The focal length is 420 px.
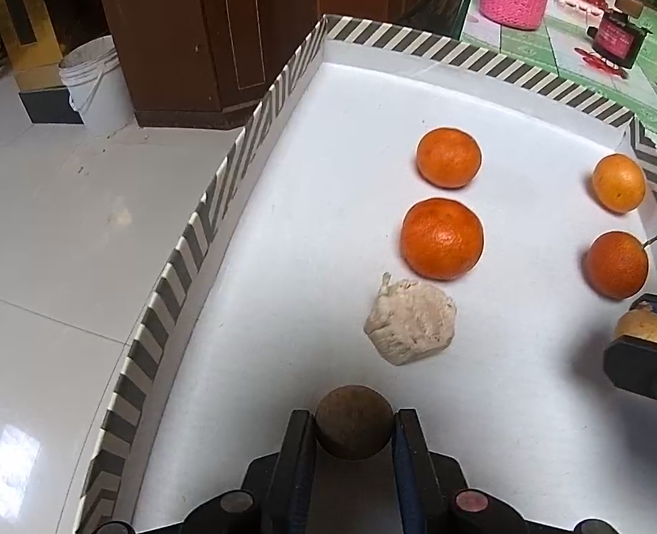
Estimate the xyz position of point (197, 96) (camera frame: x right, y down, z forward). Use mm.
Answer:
(-480, -630, 1391)

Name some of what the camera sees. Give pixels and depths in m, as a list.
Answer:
- white bucket (96, 82): 1.348 m
- pale lumpy fruit (410, 323): 0.133 m
- white tray (522, 95): 0.238 m
- dark brown round fruit (354, 431): 0.107 m
- small dark jar (616, 38): 0.342 m

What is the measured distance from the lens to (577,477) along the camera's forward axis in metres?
0.12

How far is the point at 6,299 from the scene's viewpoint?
1.08 m

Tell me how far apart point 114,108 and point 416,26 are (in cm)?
154.6

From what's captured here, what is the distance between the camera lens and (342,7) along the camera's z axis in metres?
1.16

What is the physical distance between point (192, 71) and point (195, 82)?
0.05m

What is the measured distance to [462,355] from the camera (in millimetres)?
145

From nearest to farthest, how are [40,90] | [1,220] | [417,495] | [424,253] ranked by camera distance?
[417,495] → [424,253] → [1,220] → [40,90]

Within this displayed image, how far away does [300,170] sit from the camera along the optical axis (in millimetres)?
193

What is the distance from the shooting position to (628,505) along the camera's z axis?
0.11 metres

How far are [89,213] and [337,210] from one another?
4.531 ft

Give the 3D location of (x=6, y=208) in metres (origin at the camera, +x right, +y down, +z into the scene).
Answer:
(-1.331, -0.285, 1.336)

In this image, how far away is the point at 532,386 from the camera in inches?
5.46

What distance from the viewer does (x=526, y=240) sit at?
0.18 meters

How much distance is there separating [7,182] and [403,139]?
1955mm

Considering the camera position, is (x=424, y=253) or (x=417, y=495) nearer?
(x=417, y=495)

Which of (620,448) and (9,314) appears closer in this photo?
(620,448)
